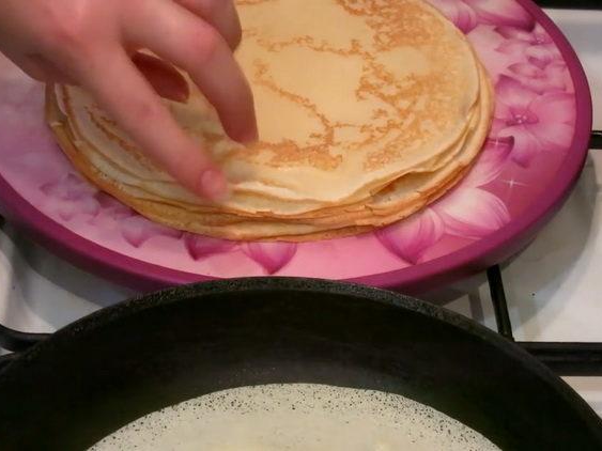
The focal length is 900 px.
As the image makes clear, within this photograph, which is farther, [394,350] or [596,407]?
[596,407]

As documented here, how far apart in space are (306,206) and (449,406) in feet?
0.58

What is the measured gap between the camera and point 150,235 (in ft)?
2.11

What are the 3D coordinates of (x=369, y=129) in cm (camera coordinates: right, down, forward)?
(5, -7, 70)

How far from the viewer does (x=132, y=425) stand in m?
0.55

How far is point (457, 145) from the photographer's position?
27.1 inches

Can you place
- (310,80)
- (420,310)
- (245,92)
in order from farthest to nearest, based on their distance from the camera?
(310,80)
(245,92)
(420,310)

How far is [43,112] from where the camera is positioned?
28.8 inches

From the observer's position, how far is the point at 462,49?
2.49 ft

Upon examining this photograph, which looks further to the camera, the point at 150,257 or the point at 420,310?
the point at 150,257

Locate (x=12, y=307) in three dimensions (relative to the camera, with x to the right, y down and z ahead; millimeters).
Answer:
(-209, 59, 662)

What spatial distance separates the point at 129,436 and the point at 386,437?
0.50 feet

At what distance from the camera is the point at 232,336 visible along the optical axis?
1.77 feet

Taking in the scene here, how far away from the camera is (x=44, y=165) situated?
69 centimetres

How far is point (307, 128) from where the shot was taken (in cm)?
69

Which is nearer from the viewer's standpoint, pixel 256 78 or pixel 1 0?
pixel 1 0

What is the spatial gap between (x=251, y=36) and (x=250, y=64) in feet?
0.13

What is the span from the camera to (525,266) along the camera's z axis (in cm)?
71

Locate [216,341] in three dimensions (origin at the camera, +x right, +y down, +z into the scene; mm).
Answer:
(-50, 69, 539)

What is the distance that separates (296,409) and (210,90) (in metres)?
0.21

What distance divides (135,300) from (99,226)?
0.17m

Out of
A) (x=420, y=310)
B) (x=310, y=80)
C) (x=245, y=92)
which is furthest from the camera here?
(x=310, y=80)

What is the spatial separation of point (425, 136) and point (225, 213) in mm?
167
